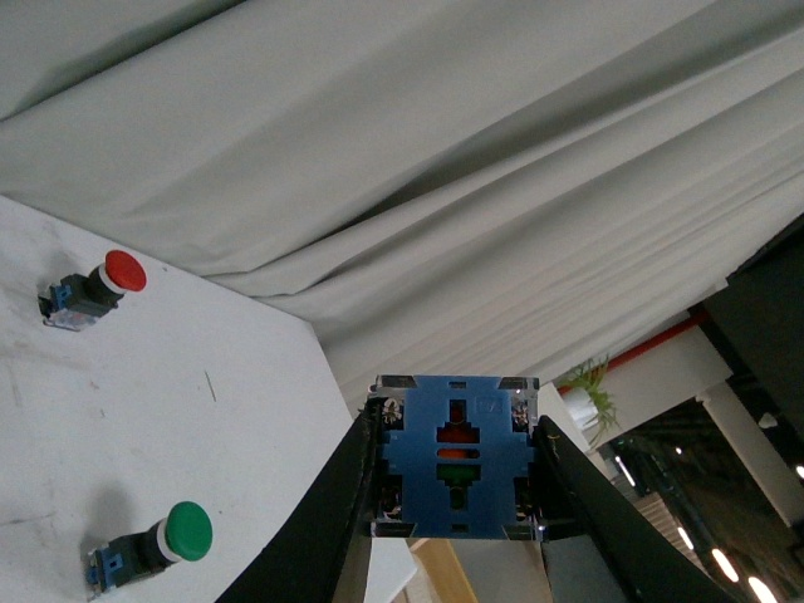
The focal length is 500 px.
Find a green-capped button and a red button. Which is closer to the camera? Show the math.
Green-capped button: pixel (189, 530), depth ≈ 32.6 cm
Red button: pixel (123, 269), depth ≈ 40.1 cm
Comparison: 32.6 < 40.1
Answer: green-capped button
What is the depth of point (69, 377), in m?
0.393
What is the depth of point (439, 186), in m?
0.670
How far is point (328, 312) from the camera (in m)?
0.869
